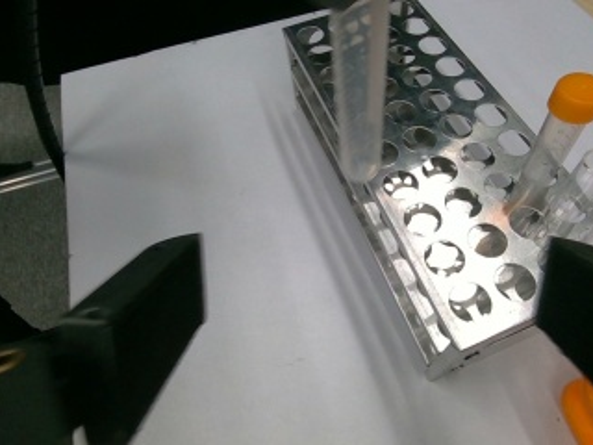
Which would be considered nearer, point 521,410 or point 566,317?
point 566,317

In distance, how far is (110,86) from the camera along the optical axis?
0.385 meters

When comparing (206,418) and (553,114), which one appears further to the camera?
(206,418)

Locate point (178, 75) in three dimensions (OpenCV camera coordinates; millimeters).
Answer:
(-108, -137, 384)

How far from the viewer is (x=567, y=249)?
0.074 meters

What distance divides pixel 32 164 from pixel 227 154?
115.6cm

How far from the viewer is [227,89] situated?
36.8 cm

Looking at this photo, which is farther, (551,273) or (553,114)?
(553,114)

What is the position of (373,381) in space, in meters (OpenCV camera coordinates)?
(0.045, 0.092, 0.231)

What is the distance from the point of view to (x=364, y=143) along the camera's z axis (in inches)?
5.26

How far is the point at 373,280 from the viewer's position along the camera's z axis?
26.1cm

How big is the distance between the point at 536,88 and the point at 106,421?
15.17 inches

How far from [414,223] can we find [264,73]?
238mm

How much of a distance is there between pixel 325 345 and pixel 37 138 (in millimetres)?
1388

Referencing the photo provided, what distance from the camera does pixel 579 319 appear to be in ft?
0.235

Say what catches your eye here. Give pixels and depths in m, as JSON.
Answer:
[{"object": "metal rack", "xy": [456, 199], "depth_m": 0.206}]

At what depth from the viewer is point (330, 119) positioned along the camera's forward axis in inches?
9.69

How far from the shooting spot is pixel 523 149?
21.4 cm
